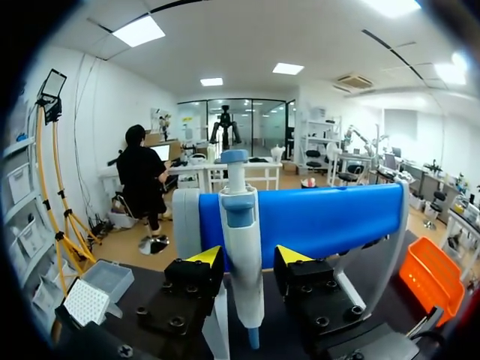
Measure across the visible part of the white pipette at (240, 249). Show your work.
Real span ≈ 2.2 cm
Edge pixels: (226, 250), (260, 248)
Span in pixels = √((260 − 226)² + (250 − 248)²) = 34 px
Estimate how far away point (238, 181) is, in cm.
9.8
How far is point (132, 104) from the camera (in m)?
2.295
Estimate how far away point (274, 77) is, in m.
3.419
